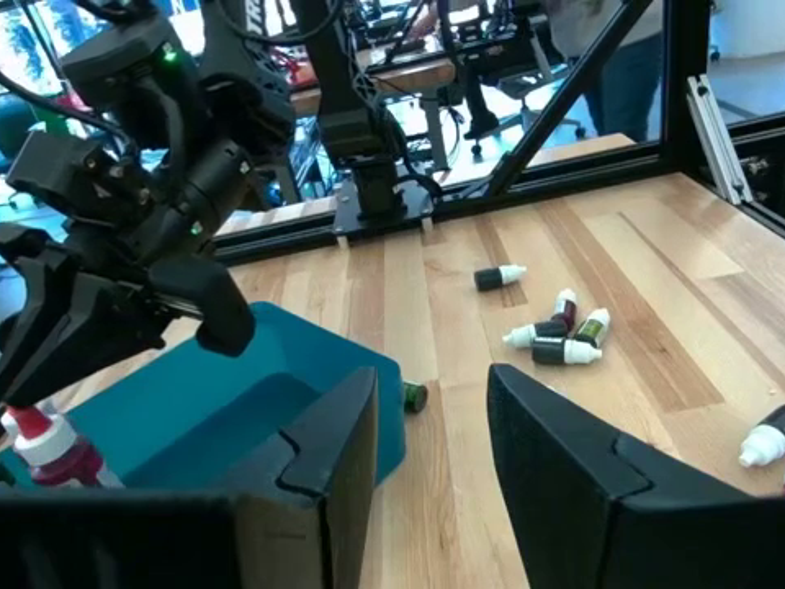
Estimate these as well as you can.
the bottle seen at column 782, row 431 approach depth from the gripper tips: 146 mm.
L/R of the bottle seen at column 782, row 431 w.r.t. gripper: Right.
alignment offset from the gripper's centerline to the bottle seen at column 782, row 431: Right: 202 mm, down: 108 mm.
